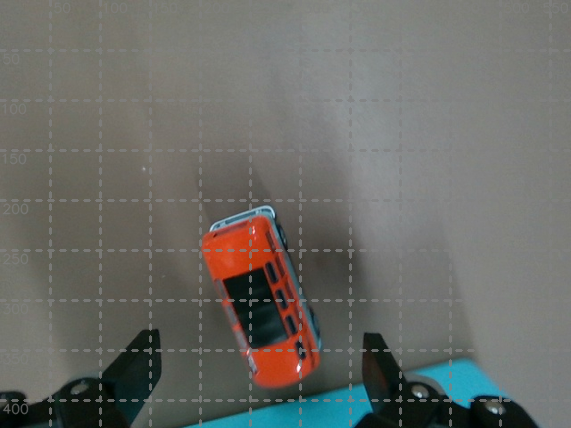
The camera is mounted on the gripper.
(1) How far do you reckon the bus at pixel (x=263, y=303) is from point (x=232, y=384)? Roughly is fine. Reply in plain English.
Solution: Best guess: 12 centimeters.
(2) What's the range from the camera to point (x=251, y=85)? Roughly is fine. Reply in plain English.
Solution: I'd estimate 25 centimeters.
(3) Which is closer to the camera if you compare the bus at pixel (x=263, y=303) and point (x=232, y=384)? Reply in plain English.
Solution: Looks like the bus at pixel (x=263, y=303).
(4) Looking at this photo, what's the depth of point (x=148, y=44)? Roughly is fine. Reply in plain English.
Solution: The camera is 25 centimeters from point (x=148, y=44).
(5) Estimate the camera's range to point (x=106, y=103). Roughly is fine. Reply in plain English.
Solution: Depth: 26 centimeters.
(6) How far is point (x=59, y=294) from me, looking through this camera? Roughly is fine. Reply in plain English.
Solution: 29 centimeters.
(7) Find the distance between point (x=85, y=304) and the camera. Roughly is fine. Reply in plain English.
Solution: Approximately 29 centimeters.
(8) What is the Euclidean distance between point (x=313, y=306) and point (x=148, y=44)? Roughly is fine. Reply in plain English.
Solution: I'd say 23 centimeters.
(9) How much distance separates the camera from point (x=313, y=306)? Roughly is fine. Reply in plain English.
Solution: The depth is 27 centimeters.
